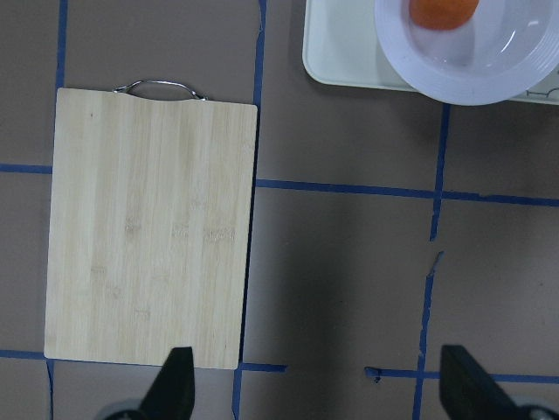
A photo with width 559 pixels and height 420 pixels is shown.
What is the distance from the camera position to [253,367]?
52.6 cm

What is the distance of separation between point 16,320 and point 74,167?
209 millimetres

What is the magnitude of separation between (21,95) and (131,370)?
365 mm

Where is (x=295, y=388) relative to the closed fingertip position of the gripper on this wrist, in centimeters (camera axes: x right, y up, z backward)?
(0.6, -17.3, -36.9)

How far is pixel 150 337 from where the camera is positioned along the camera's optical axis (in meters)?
0.50

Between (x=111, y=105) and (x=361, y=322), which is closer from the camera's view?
(x=111, y=105)

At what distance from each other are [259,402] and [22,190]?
40.0cm

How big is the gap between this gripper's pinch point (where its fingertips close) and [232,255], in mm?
348

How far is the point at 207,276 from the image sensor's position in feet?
1.64

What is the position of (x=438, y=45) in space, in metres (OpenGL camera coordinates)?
(0.196, 0.207, -0.507)

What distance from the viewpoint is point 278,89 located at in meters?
0.50

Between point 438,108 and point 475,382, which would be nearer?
point 475,382

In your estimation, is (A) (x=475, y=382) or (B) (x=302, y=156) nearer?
(A) (x=475, y=382)

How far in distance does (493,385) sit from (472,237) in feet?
1.48

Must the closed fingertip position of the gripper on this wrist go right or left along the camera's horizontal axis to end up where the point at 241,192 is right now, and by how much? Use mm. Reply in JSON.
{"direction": "left", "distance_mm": 62}

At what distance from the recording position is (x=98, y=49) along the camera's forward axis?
0.49 metres

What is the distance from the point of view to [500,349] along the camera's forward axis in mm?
538

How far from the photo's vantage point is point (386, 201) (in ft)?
1.70

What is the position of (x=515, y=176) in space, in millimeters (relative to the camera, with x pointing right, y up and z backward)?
(304, 46, -525)

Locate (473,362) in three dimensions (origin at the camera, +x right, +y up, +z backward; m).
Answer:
(0.062, -0.049, -0.131)

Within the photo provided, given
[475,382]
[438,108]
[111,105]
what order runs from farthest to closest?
[438,108], [111,105], [475,382]

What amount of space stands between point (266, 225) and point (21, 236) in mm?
304

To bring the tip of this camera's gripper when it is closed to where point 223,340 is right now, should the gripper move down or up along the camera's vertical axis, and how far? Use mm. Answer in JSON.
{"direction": "down", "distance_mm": 104}

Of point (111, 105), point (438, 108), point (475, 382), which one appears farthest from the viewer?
point (438, 108)

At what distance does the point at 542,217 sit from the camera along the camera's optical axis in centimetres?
53.1

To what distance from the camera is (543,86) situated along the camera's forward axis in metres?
0.52

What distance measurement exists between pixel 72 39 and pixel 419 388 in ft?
2.04
